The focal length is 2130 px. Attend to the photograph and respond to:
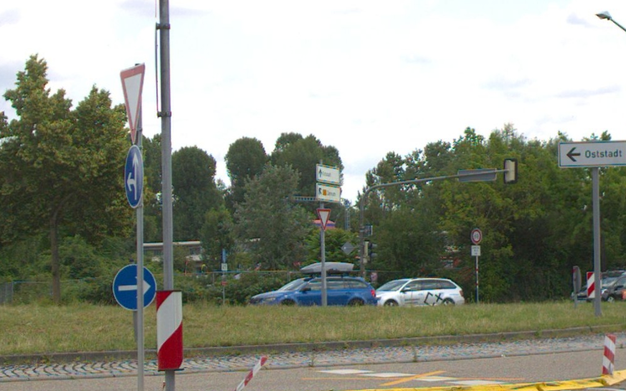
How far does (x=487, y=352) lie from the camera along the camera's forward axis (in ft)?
90.8

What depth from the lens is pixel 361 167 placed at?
71.1m

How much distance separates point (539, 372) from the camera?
972 inches

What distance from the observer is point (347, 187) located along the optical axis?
7012 cm

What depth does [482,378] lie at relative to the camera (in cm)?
2366

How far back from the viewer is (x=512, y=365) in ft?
85.6

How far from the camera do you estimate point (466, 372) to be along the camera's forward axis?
970 inches

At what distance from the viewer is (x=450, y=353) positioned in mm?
27415
